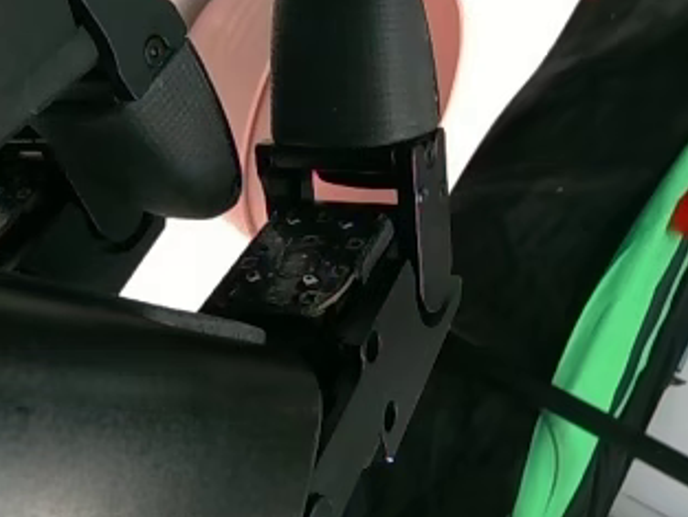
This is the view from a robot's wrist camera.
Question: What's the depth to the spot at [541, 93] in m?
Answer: 0.862 meters

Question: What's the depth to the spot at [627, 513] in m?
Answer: 1.536 meters

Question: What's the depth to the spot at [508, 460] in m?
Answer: 0.764 meters

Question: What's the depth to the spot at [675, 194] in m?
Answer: 0.847 meters

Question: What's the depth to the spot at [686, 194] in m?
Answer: 0.856 meters

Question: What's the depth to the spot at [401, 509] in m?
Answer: 0.822 meters

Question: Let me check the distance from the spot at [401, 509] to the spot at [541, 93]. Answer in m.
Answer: 0.422 meters

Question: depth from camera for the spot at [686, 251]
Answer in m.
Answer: 1.063 meters

